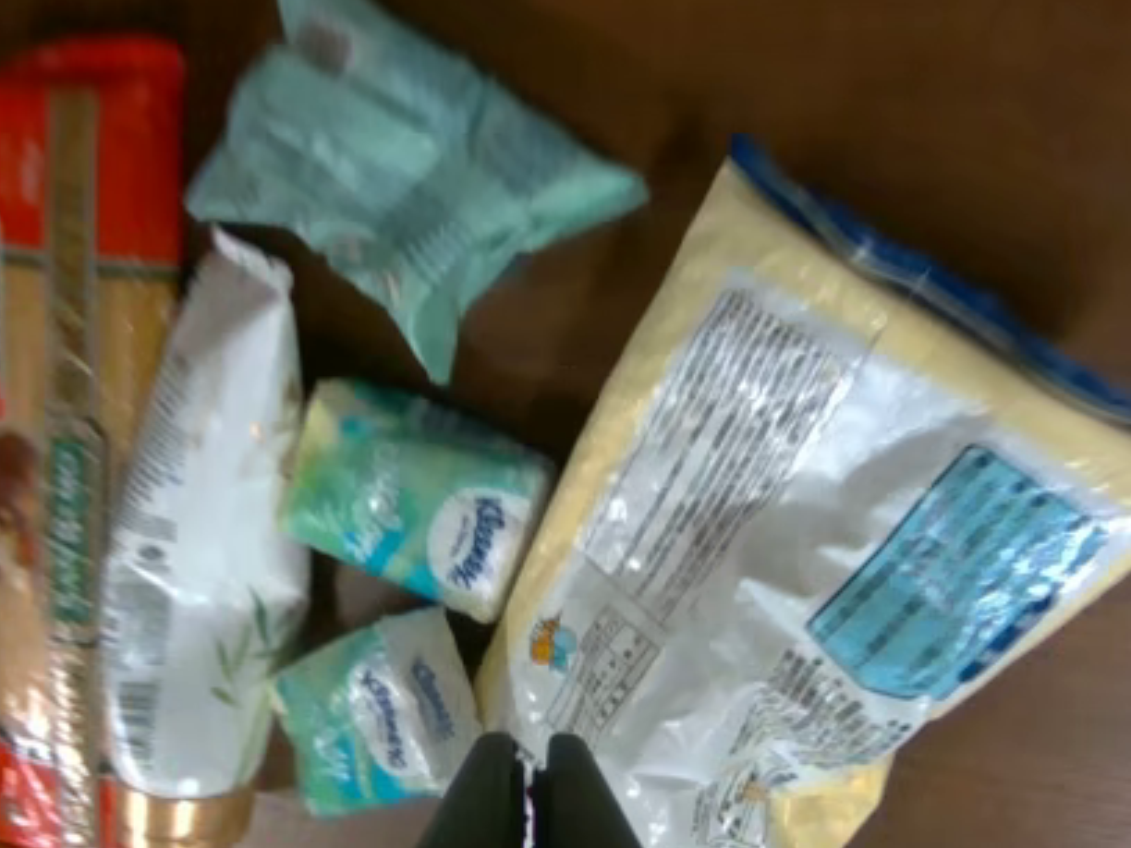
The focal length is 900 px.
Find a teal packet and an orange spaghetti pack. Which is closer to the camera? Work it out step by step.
Teal packet: at (381, 153), depth: about 24.7 cm
Orange spaghetti pack: at (67, 117), depth: about 27.6 cm
Comparison: 24.7 < 27.6
Closer: teal packet
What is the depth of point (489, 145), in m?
0.235
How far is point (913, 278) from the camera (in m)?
0.193
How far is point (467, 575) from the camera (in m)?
0.264
